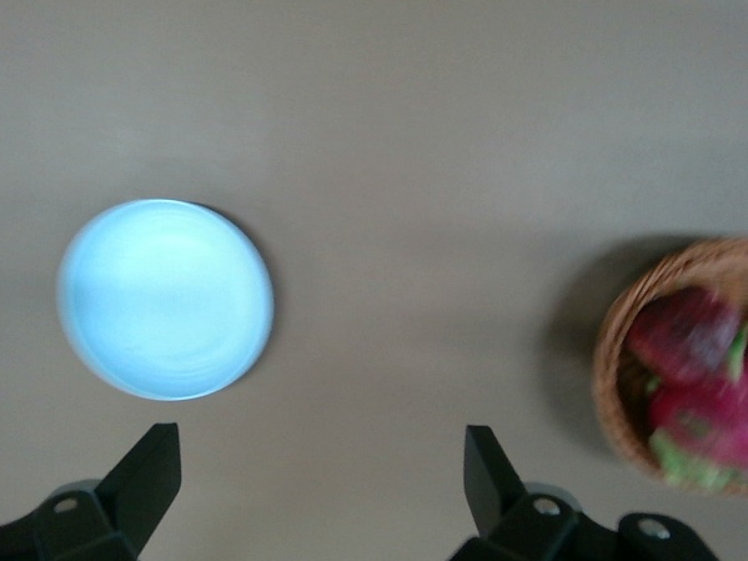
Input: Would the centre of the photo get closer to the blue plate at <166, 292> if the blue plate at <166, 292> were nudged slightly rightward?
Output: yes
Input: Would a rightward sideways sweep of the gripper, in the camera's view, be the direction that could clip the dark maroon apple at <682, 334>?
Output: yes
